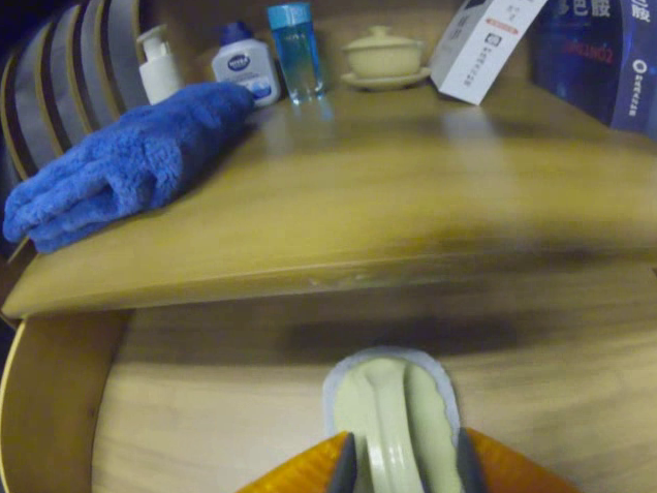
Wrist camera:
How far is the worktop at [401, 203] to the pale green lidded container at [397, 440]? Answer in inches. -> about 4.6 in
I'd like to know the distance between the spot at [580, 95] and the spot at [454, 270]. Answer in inches. -> about 10.5 in
What's the as-the-crow-flies distance from the spot at [149, 398] to the spot at [368, 315]? Answer in inches. -> about 7.8 in
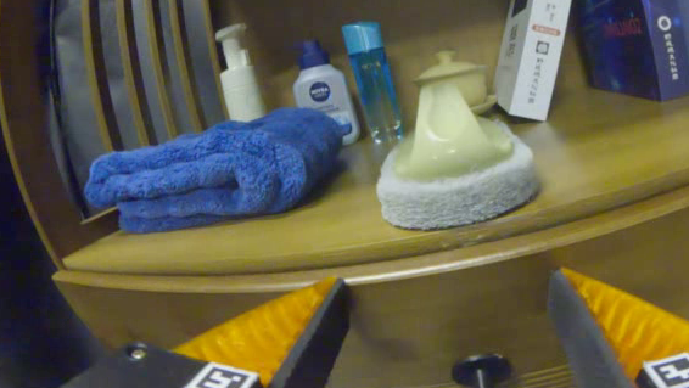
How far is the countertop at [634, 146] to the spot at [459, 119]? Answer in inches. -> about 4.3 in
I'd like to know the distance between the spot at [405, 243] and the drawer at [634, 262]. Answer in inches. -> about 3.9 in
What's the as-the-crow-flies distance from the spot at [184, 3] to the folded blue towel at [213, 169]? Answer in inches. -> about 15.1 in
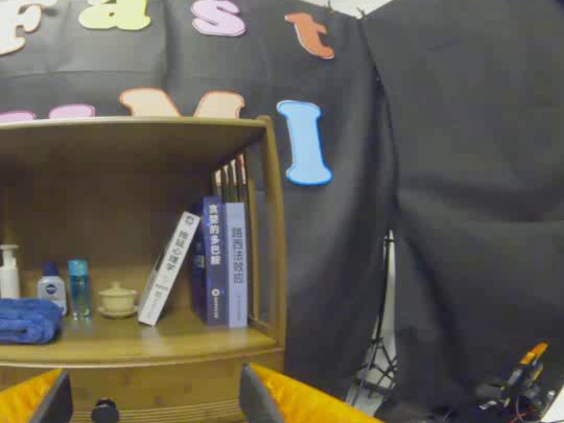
How far is the tripod leg at [378, 354] to the folded blue towel at [4, 321]? Answer in inches. -> about 55.7 in
I'd like to know the distance between the shelf roof at [98, 133] and the dark round knob at [104, 413]. Answer in inches. -> about 19.3 in
What's the as-the-crow-flies distance from the spot at [339, 316] to the spot at [382, 114]? Answer in inches. -> about 35.3 in
